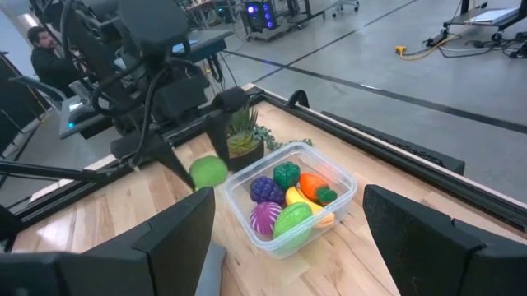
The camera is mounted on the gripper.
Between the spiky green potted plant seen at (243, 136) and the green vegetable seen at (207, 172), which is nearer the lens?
Pretty sure it's the green vegetable.
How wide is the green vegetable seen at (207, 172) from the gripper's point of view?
Just about 4.6 centimeters.
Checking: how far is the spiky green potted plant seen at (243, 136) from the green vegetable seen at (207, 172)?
About 20.9 centimeters.
